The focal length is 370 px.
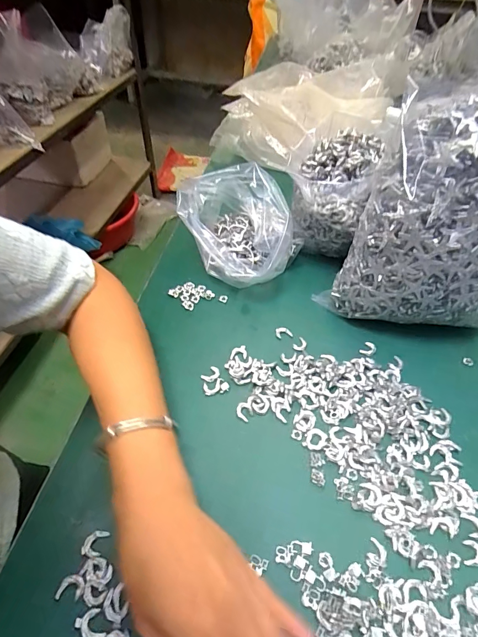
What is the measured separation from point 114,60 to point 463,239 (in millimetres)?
1473

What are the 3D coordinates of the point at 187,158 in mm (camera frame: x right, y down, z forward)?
(-299, -927, 2165)

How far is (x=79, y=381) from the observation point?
3.979 feet

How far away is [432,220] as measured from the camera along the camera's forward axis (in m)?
0.335

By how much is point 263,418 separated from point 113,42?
1519 mm

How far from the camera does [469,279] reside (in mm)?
361

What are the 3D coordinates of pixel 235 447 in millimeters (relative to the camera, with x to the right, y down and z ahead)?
(-3, 118, 342)

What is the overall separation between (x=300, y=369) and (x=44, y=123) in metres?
1.109

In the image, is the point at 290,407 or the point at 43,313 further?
the point at 290,407

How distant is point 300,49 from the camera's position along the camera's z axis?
103.5 cm

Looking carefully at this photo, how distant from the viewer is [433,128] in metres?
0.342

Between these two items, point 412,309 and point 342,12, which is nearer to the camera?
point 412,309

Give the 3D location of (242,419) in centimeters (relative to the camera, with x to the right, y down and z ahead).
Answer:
(0.3, 9.8, 36.0)

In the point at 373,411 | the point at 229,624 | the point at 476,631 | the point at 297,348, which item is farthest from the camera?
the point at 297,348

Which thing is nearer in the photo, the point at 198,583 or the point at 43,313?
the point at 198,583

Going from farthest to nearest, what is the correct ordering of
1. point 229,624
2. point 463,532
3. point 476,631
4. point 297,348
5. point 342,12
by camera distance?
point 342,12 → point 297,348 → point 463,532 → point 476,631 → point 229,624

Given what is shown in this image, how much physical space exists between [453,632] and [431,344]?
269 mm

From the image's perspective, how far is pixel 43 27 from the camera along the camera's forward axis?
3.275 ft

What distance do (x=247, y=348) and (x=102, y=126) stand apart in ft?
5.367

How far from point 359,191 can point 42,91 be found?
1041 millimetres

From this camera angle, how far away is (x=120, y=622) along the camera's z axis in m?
0.252

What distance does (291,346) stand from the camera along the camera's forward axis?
0.421 m

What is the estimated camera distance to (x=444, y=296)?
376 mm
